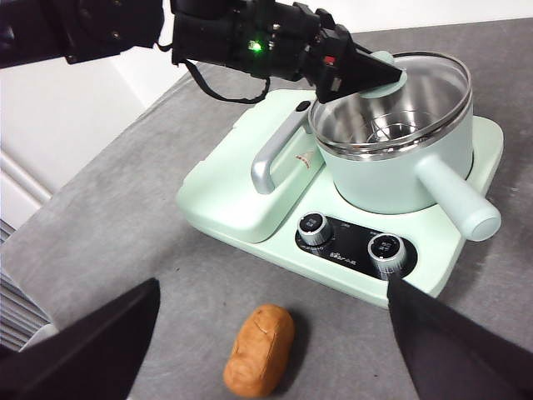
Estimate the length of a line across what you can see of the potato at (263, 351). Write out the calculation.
Real size ≈ 5.9 cm
Endpoints: (235, 341), (288, 361)
Apparent size = sqrt((288 - 235)^2 + (361 - 341)^2) = 57 px
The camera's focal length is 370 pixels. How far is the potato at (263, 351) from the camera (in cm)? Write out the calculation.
Depth = focal length * real size / apparent size = 370 * 5.9 / 57 = 38.3 cm
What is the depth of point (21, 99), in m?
1.262
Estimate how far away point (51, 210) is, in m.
0.819
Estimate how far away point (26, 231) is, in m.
0.801
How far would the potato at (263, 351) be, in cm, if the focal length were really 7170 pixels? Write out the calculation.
Depth = focal length * real size / apparent size = 7170 * 5.9 / 57 = 742.2 cm
